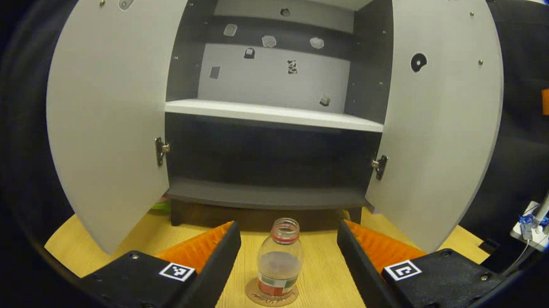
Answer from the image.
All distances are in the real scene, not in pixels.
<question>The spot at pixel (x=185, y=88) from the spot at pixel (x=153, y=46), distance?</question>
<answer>23.7 centimeters</answer>
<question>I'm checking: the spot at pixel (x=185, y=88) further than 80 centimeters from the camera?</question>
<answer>no</answer>
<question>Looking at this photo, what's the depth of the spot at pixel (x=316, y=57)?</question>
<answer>55.9 centimeters</answer>
